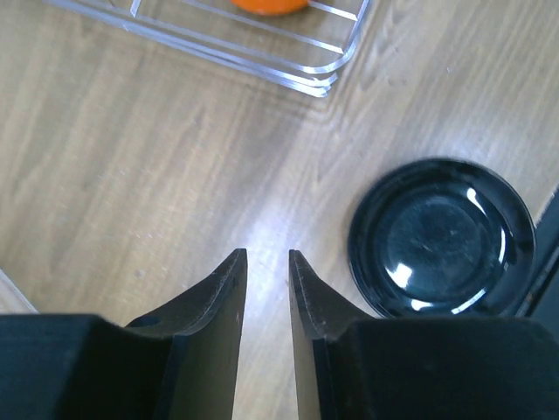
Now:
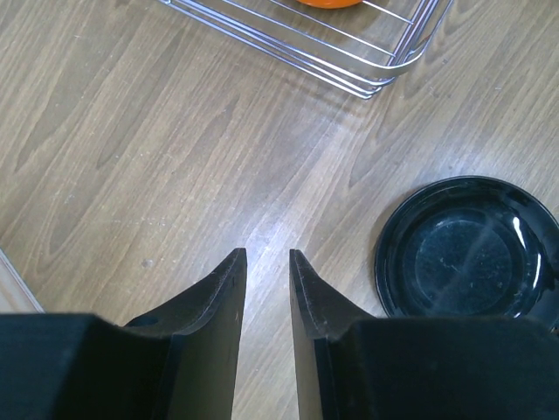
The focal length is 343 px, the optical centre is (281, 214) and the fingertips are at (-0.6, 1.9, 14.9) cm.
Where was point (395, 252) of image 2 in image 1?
[365, 238]
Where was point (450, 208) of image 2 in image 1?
[416, 191]
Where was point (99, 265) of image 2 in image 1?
[96, 280]
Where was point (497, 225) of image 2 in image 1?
[462, 202]
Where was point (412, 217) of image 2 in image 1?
[380, 203]
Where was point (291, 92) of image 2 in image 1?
[253, 96]
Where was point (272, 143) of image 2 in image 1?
[242, 147]
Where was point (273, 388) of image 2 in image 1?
[268, 378]
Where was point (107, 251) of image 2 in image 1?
[102, 266]
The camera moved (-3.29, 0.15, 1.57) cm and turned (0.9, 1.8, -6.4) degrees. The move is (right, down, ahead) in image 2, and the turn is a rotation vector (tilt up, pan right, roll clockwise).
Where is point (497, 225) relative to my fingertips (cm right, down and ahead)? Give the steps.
Same point in image 1: (462, 202)
Lens distortion: small
Without the rotation = (462, 202) rotated by (-0.9, -1.8, 6.4) degrees = (448, 227)
Disparity in x = 448 − 497 = -49 px
Pixels from centre = 448 − 281 = 167 px
Depth = (focal length × move right − pixels from centre × move ahead) ÷ disparity = (343 × (-3.29) − 167 × 1.57) ÷ (-49) = (-1128.47 − 262.19) ÷ (-49) = -1390.66 ÷ (-49) = 28.4 cm
Right of the camera ≈ 18.1 cm
Down from the camera ≈ 0.9 cm
Offset = (right, down, depth) − fingertips = (18.1, 0.9, 28.4) − (-0.6, 1.9, 14.9) = (18.7, -1.0, 13.5) cm
Between the fingers? no
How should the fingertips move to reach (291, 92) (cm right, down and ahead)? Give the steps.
Same point in image 1: (253, 96)
Lens distortion: small
Without the rotation = (253, 96) rotated by (-0.9, -1.8, 6.4) degrees = (255, 99)
Disparity in x = 255 − 291 = -36 px
Pixels from centre = 255 − 281 = -26 px
Depth = (focal length × move right − pixels from centre × move ahead) ÷ disparity = (343 × (-3.29) − (-26) × 1.57) ÷ (-36) = (-1128.47 − (-40.82)) ÷ (-36) = -1087.65 ÷ (-36) = 30.2 cm
Right of the camera = (x − centre x) × depth ÷ focal length = (291 − 281) × 30.2 ÷ 343 = 0.9 cm
Down from the camera = (y − centre y) × depth ÷ focal length = (92 − 214) × 30.2 ÷ 343 = -10.7 cm
Offset = (right, down, depth) − fingertips = (0.9, -10.7, 30.2) − (-0.6, 1.9, 14.9) = (1.5, -12.6, 15.3) cm
Between the fingers? no
